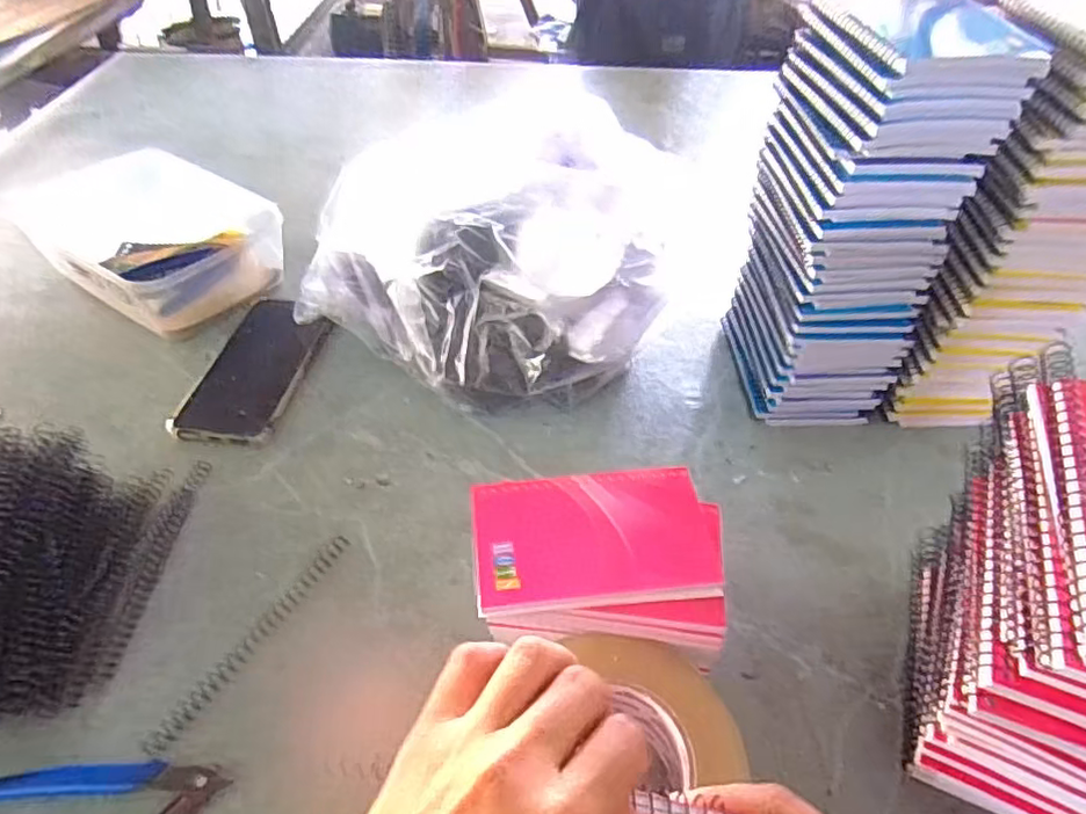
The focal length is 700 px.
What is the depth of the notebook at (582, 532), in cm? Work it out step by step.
Edges: (473, 553), (720, 529)
Physical size across the line of sight ≈ 14.0 cm
Size in the image = √((720 - 473)² + (553 - 529)²) = 248 px
Distance = focal length · physical size / size in the image = 700 · 14.0 / 248 = 39.5 cm
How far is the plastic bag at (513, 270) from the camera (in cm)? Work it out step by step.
Edges: (314, 252), (681, 250)
Physical size across the line of sight ≈ 32.2 cm
Size in the image = √((681 - 314)² + (252 - 250)²) = 367 px
Distance = focal length · physical size / size in the image = 700 · 32.2 / 367 = 61.4 cm
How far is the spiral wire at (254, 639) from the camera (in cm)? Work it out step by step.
Edges: (345, 536), (148, 755)
Physical size across the line of sight ≈ 18.0 cm
Size in the image = √((345 - 148)² + (755 - 536)²) = 295 px
Distance = focal length · physical size / size in the image = 700 · 18.0 / 295 = 42.7 cm
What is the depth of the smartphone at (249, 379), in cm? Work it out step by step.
Edges: (289, 301), (188, 440)
Physical size across the line of sight ≈ 14.6 cm
Size in the image = √((289 - 188)² + (440 - 301)²) = 172 px
Distance = focal length · physical size / size in the image = 700 · 14.6 / 172 = 59.4 cm
